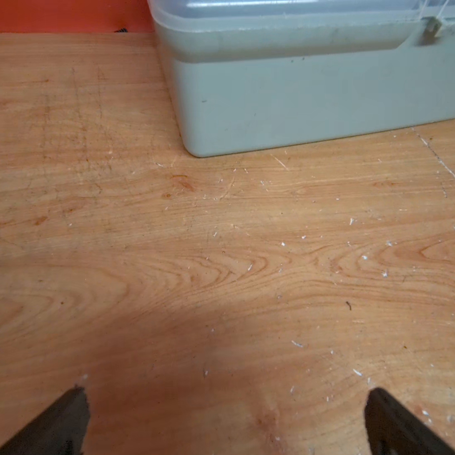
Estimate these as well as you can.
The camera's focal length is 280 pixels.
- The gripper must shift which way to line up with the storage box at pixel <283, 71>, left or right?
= right
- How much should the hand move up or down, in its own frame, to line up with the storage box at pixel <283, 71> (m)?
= up: 0.098
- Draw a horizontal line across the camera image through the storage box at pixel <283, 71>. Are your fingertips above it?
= no
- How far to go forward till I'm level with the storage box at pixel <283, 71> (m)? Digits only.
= 0.156
